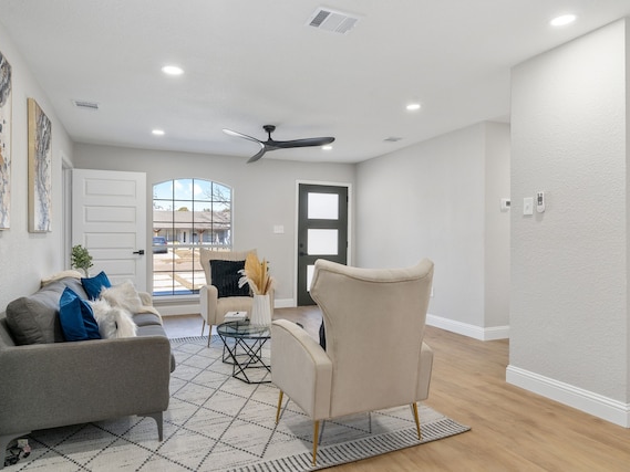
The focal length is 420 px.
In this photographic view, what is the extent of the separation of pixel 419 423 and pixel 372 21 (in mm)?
2426

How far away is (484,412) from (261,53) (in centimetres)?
292

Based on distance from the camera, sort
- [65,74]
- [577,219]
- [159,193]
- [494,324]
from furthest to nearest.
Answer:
1. [159,193]
2. [494,324]
3. [65,74]
4. [577,219]

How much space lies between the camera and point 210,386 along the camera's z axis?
127 inches

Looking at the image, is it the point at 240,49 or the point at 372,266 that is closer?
the point at 240,49

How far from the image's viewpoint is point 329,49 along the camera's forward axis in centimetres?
293

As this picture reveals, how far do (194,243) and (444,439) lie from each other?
4964 mm

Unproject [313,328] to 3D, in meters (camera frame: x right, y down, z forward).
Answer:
(-0.02, 1.18, 5.31)

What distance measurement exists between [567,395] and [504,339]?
1.96 meters

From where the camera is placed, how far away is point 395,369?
87.4 inches

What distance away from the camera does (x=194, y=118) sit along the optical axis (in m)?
4.57

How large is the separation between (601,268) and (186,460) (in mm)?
2717

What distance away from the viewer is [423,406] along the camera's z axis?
9.37 ft

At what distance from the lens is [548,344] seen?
9.84 feet

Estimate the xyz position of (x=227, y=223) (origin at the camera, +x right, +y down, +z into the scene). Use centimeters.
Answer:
(-141, -20, 667)

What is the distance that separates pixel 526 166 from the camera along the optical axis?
319 centimetres

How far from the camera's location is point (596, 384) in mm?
2711

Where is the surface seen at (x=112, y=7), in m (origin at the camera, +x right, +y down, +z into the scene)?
(-1.17, -1.32, 2.39)

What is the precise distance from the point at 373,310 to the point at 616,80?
2140 millimetres

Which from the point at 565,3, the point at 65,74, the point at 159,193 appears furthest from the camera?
the point at 159,193

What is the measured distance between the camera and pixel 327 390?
2.08 m

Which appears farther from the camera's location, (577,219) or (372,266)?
(372,266)
